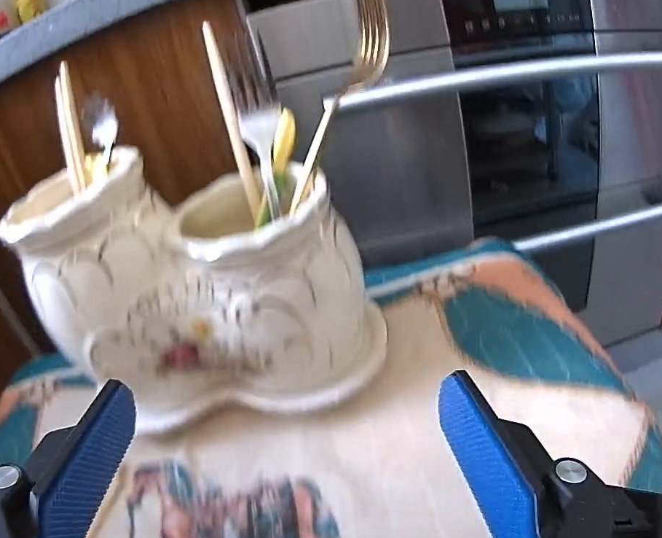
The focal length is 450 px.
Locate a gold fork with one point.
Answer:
[365, 38]

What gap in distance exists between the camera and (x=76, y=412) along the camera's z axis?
0.888 ft

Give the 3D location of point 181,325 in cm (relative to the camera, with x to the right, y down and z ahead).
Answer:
(-7.0, 2.7, 20.1)

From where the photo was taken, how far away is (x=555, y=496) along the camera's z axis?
6.9 cm

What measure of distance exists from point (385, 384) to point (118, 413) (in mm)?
174

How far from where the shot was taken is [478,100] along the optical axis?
0.453 metres

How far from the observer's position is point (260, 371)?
0.703ft

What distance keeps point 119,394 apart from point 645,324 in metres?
0.853

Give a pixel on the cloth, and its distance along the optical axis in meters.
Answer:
(477, 352), 0.250 meters

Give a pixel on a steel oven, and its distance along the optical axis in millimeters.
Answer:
(542, 103), 457 millimeters

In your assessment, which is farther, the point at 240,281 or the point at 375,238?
the point at 375,238

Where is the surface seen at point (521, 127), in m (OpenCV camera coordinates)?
(0.224, -0.162, 0.473)

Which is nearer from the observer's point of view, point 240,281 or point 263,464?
point 240,281

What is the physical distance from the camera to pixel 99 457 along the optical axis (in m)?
0.083

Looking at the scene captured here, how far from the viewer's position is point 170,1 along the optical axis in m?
0.370

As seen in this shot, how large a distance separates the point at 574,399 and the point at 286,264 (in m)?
0.164

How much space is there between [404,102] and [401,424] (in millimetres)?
345

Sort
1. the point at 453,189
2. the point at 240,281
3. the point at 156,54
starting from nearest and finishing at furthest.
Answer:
the point at 240,281 < the point at 156,54 < the point at 453,189

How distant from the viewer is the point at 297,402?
0.226 meters

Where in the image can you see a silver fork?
(256, 95)

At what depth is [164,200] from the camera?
0.488 m
